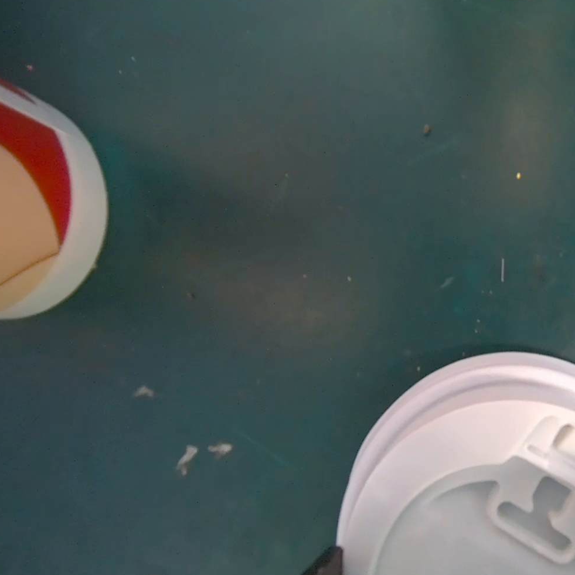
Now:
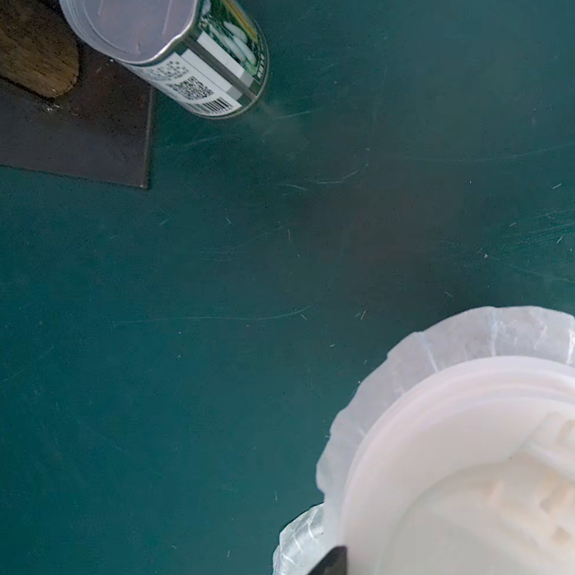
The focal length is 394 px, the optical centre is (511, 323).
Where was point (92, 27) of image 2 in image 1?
out of view
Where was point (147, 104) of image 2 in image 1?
out of view
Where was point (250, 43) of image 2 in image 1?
out of view
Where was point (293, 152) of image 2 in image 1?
out of view
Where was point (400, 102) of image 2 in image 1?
out of view
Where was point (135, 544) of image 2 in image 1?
out of view
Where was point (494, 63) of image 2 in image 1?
out of view
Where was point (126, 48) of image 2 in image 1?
out of view
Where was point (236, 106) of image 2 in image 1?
out of view
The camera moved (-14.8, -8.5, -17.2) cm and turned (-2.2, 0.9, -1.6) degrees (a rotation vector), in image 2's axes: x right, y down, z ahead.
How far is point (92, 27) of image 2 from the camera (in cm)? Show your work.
In image 1: out of view, so can't triangulate
Estimated depth ≈ 20.8 cm
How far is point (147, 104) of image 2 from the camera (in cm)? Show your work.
In image 1: out of view, so can't triangulate
Estimated depth ≈ 26.7 cm
